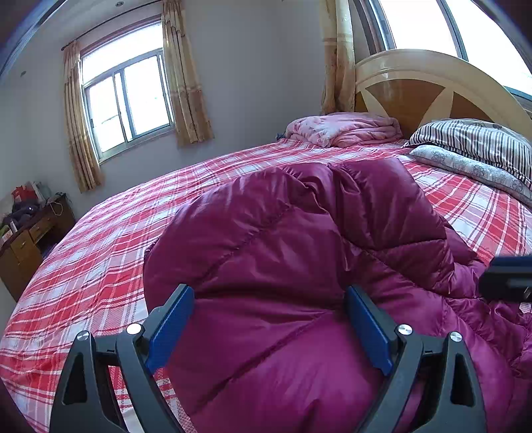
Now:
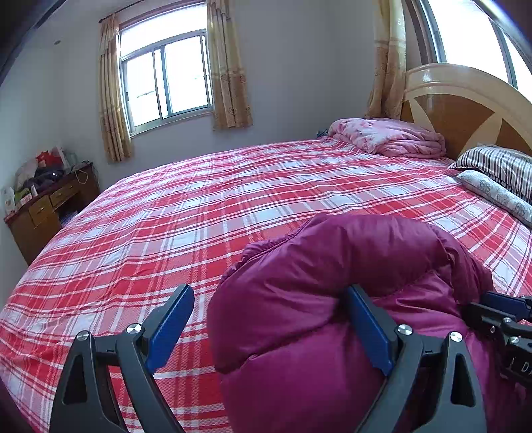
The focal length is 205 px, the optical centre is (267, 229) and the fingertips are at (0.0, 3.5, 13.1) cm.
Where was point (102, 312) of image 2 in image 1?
[91, 317]
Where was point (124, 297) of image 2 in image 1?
[109, 301]
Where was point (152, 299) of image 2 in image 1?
[132, 298]
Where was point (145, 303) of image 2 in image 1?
[127, 302]
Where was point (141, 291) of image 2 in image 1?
[123, 293]
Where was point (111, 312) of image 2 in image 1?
[99, 314]
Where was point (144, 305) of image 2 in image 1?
[126, 303]
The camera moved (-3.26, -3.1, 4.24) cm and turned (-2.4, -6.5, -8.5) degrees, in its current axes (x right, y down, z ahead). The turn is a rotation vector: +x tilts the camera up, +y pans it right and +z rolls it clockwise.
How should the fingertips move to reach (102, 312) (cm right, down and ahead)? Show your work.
In image 1: (91, 317)
Lens distortion: too large to triangulate
Estimated depth ≈ 20.4 cm
Right of the camera ≈ -23.8 cm
Down from the camera ≈ 12.0 cm
Offset = (right, down, depth) − fingertips = (-23.8, 12.0, 20.4) − (0.0, 3.5, 13.1) = (-23.8, 8.5, 7.3) cm
Between the fingers? no
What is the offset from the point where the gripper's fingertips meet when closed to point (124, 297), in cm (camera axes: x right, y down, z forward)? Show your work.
In image 1: (109, 301)
Lens distortion: too large to triangulate
Estimated depth ≈ 23.2 cm
Right of the camera ≈ -20.8 cm
Down from the camera ≈ 10.0 cm
Offset = (right, down, depth) − fingertips = (-20.8, 10.0, 23.2) − (0.0, 3.5, 13.1) = (-20.8, 6.5, 10.1) cm
Between the fingers? no
